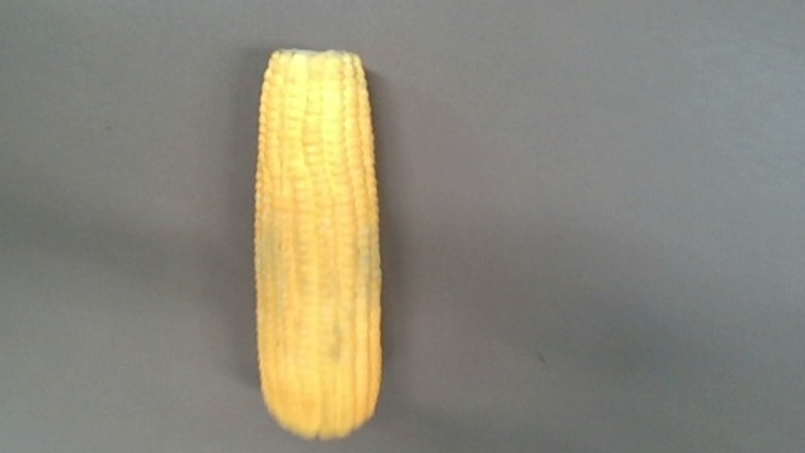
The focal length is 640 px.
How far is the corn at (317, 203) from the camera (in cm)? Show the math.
True size ≈ 14.9 cm
Edge pixels: (317, 52), (317, 437)
Size in the image = 437 − 52 = 385 px
Distance = focal length × true size ÷ size in the image = 640 × 14.9 ÷ 385 = 24.8 cm
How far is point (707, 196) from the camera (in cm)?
27.1
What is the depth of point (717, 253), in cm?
27.8
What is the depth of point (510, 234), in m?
0.279
